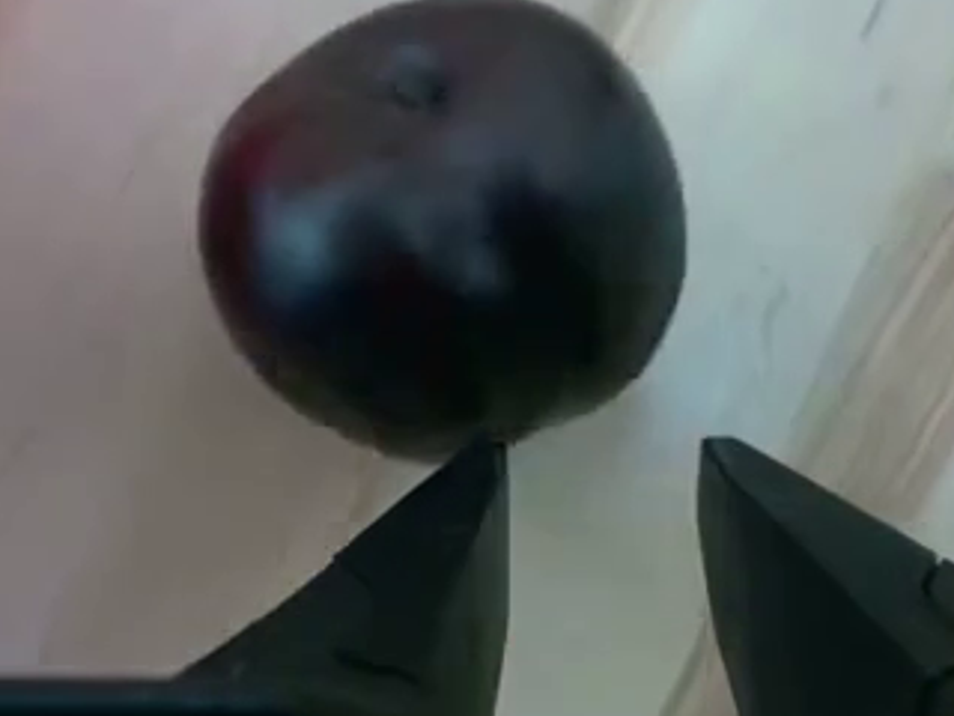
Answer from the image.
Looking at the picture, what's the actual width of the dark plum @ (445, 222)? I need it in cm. 5.5 cm.
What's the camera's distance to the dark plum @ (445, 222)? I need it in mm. 97 mm.
